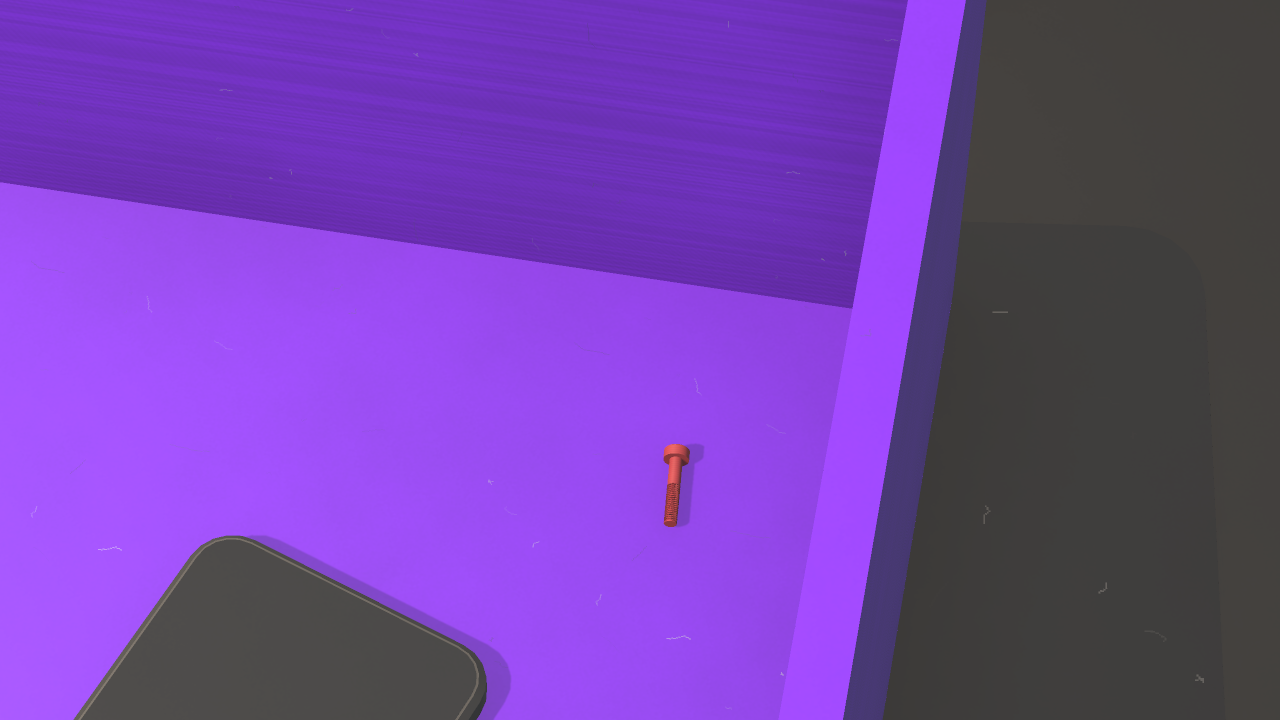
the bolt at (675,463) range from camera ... 92.2 cm
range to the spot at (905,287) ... 69.2 cm
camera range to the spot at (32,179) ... 96.4 cm
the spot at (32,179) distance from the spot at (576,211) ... 12.8 cm
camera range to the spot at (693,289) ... 95.2 cm
